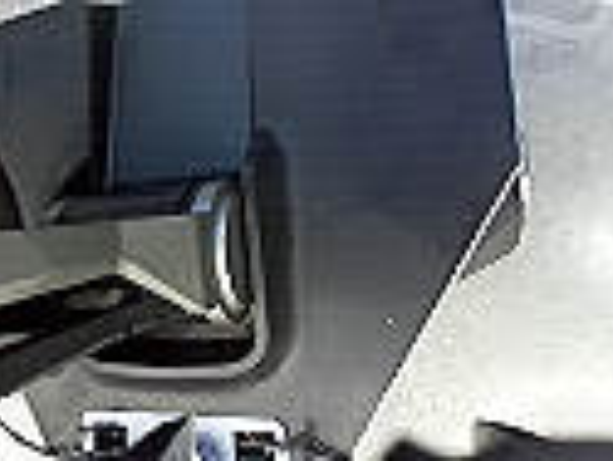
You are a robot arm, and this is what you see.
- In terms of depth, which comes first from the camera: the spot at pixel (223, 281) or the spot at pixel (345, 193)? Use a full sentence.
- Depth-wise, of the spot at pixel (223, 281) and the spot at pixel (345, 193), the nearer is the spot at pixel (223, 281).
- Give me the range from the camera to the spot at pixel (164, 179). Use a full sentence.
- The spot at pixel (164, 179) has a depth from the camera of 44.7 centimeters.
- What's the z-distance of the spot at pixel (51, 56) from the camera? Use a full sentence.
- From where the picture was taken, the spot at pixel (51, 56) is about 47.4 centimeters away.
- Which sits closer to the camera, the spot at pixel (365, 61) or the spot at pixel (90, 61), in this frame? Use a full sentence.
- Between the spot at pixel (365, 61) and the spot at pixel (90, 61), the one that comes first in depth is the spot at pixel (365, 61).
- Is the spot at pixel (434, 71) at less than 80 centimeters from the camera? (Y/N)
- Y
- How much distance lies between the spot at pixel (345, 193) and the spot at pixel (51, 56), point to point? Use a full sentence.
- distance from the spot at pixel (345, 193) to the spot at pixel (51, 56) is roughly 36.5 centimeters
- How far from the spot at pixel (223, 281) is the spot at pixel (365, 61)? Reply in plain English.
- Straight-line distance, the spot at pixel (365, 61) to the spot at pixel (223, 281): 23.2 centimeters.
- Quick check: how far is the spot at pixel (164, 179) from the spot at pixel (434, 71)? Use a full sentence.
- Going straight from the spot at pixel (164, 179) to the spot at pixel (434, 71) covers 27.5 centimeters.
